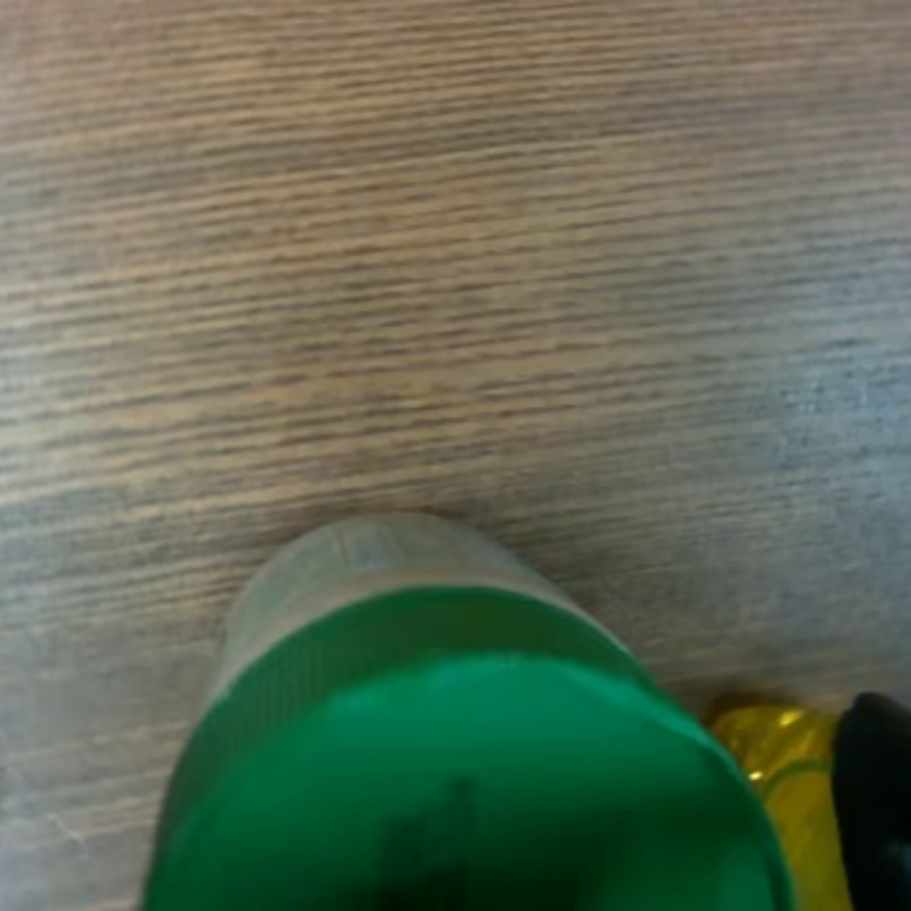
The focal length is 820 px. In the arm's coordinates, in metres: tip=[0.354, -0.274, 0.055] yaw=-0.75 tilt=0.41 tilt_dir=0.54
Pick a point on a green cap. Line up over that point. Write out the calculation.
Green cap: at (464, 757)
Going straight down, the gripper lands at: (407, 748)
Offset right in the picture ≈ 0.002 m
Offset up in the picture ≈ 0.008 m
Picture right, in the arm's axes = (cos(yaw), sin(yaw)) = (cos(-0.75), sin(-0.75)) = (0.732, -0.682)
Picture up, in the arm's axes = (-sin(yaw), cos(yaw)) = (0.682, 0.732)
Move = offset right × picture right + offset up × picture up = 0.002 × (0.732, -0.682) + 0.008 × (0.682, 0.732) = (0.007, 0.004) m
New position = tip + move = (0.354, -0.274) + (0.007, 0.004) = (0.361, -0.270) m
Distance to move = √(0.007² + 0.004²) = 0.008 m
Lined up before moving (within 0.02 m)? 0.008 < 0.02, so yes
